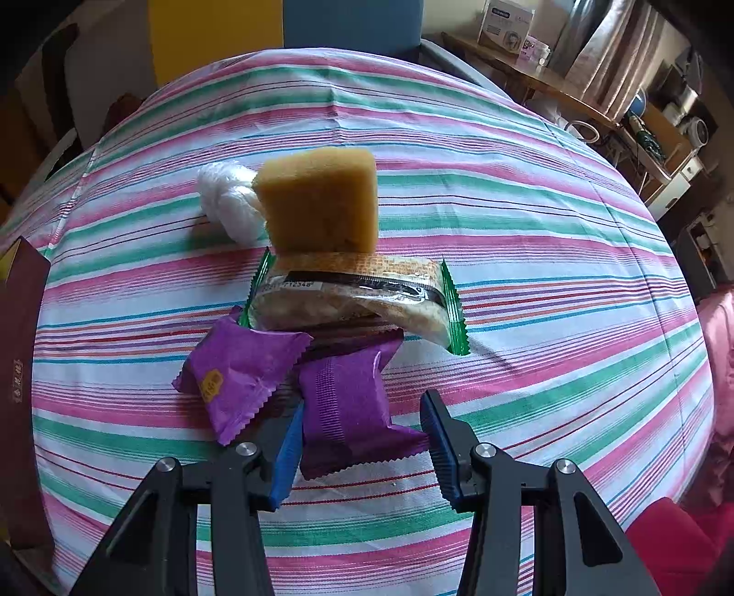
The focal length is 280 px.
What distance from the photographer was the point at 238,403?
0.320 ft

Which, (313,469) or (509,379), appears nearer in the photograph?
(313,469)

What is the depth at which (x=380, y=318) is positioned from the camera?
129 mm

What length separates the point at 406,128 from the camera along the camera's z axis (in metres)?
0.23

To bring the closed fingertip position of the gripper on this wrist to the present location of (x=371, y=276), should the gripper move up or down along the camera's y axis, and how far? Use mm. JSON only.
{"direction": "up", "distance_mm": 57}

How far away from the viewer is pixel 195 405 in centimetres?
12.5

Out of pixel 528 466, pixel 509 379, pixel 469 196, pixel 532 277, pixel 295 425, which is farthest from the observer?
pixel 469 196

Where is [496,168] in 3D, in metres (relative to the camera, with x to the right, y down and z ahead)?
(0.127, -0.146, 0.222)

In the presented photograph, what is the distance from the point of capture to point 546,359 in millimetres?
152

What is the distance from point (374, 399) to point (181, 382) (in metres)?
0.09

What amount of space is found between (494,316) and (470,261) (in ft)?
0.14

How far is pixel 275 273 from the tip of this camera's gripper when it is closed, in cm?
7.5

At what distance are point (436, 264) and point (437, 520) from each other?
0.13 m

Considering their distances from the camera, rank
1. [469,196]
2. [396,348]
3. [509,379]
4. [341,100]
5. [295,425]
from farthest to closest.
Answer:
[341,100], [469,196], [509,379], [396,348], [295,425]

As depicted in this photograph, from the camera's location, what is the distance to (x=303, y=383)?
11.0 cm

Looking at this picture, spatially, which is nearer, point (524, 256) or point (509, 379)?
point (509, 379)

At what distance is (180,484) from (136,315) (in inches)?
5.30

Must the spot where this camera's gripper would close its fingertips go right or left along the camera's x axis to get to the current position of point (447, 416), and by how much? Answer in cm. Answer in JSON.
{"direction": "right", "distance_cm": 2.9}

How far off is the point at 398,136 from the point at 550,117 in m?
0.76

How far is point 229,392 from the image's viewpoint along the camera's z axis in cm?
9.9

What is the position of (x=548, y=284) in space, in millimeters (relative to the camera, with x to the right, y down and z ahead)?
(136, -27, 176)

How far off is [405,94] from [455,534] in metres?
0.40

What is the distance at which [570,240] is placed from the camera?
0.653ft

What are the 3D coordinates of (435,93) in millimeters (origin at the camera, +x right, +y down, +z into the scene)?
(87, -282, 257)

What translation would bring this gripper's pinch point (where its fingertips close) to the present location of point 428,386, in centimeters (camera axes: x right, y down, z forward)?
(3.2, -0.2, 1.2)

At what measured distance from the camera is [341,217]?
12.6cm

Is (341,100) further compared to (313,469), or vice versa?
(341,100)
